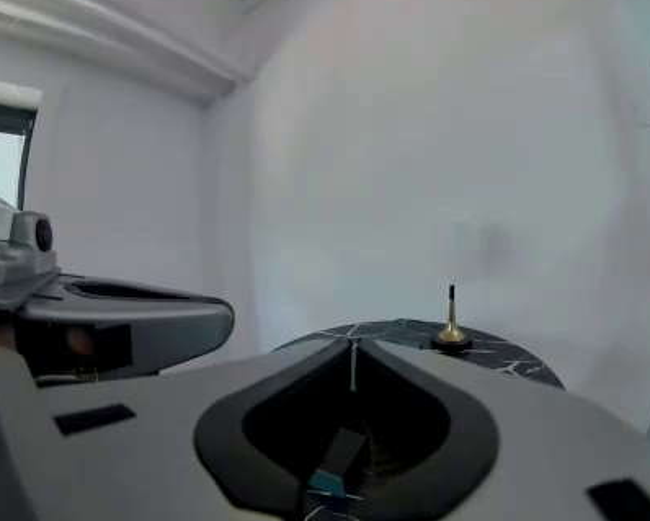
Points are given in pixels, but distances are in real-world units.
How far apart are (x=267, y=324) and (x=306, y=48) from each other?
1495 millimetres

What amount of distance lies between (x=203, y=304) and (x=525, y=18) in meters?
1.289

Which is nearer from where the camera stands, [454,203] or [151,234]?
[454,203]

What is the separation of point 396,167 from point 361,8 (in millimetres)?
859

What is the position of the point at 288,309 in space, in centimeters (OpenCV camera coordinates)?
(-18.6, 24.7, 126.0)

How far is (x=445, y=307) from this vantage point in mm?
850

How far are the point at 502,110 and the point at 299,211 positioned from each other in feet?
3.101

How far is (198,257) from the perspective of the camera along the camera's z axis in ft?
5.309

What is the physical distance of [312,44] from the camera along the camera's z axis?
988 millimetres

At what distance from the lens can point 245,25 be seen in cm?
124.7

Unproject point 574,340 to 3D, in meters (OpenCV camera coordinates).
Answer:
(0.847, 0.322, 0.608)

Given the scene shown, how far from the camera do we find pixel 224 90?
135.2cm

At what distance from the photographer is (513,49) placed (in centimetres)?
54.7

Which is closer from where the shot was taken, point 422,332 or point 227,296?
point 422,332

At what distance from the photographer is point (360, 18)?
834 mm

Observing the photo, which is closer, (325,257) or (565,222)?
(565,222)

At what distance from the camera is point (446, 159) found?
77.2 centimetres

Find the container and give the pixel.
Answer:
(325, 469)
